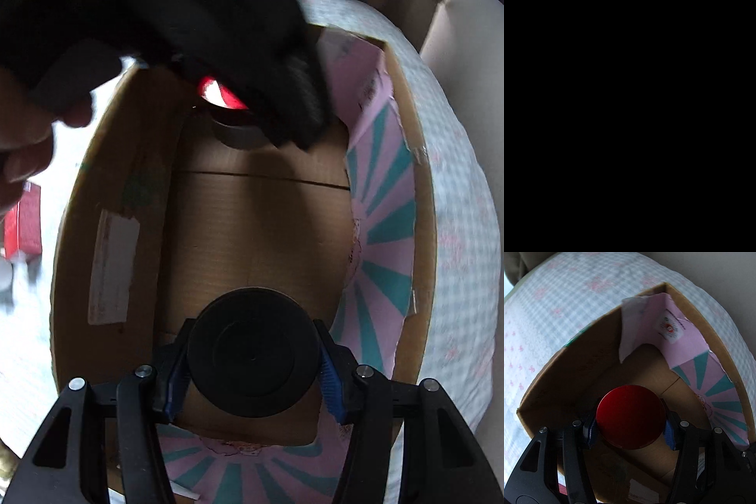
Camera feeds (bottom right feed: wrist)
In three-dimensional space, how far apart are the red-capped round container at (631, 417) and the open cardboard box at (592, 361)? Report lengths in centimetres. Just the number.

6.1

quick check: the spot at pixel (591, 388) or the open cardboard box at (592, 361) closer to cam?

open cardboard box at (592, 361)

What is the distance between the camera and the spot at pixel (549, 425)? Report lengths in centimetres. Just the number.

9.3

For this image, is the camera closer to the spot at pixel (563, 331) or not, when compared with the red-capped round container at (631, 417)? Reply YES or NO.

NO

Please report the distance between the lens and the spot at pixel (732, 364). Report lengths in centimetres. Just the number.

7.0

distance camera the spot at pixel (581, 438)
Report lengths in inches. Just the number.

2.6

